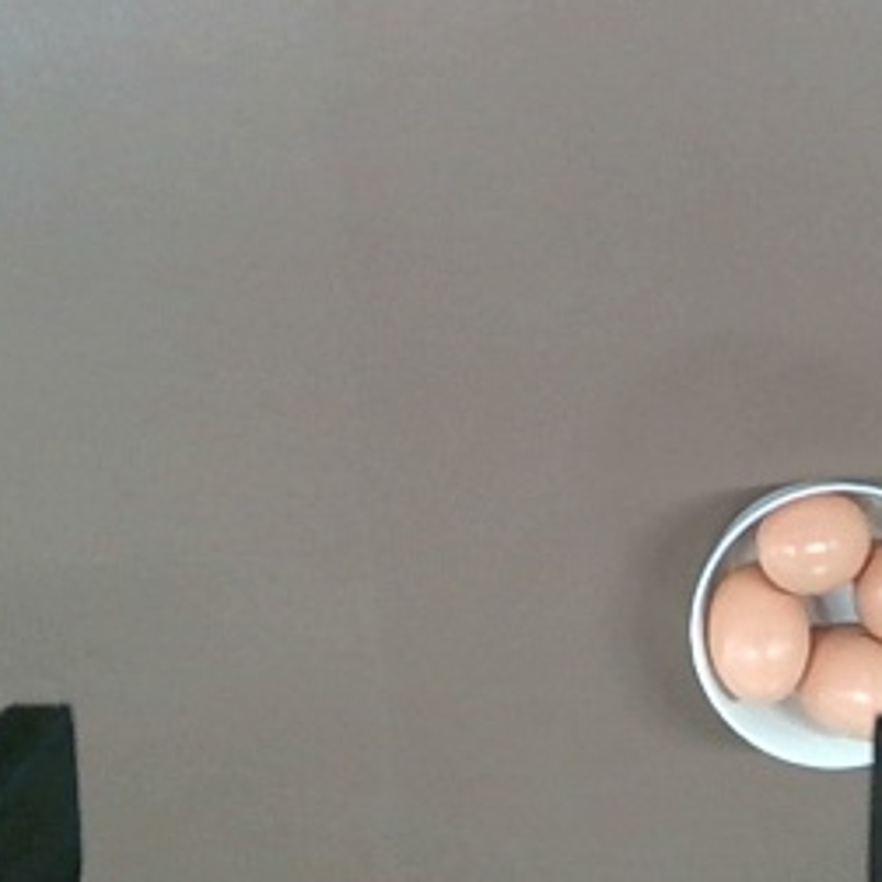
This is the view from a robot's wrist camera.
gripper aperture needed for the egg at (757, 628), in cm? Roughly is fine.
Somewhere near 4 cm.
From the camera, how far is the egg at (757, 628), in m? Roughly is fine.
Looks like 0.54 m.
